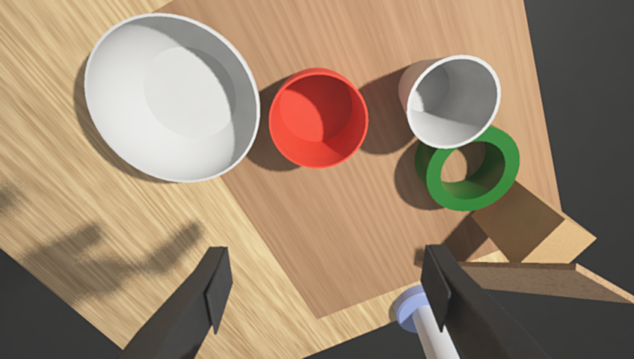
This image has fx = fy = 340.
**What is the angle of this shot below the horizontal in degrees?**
64

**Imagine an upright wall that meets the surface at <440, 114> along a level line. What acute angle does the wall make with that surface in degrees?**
9

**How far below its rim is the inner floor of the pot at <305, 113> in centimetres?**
7

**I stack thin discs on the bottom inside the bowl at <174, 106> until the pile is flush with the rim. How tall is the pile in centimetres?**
5

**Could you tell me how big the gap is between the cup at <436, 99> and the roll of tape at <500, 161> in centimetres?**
1

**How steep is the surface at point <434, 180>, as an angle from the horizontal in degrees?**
0

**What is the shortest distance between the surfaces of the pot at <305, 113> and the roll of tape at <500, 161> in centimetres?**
9

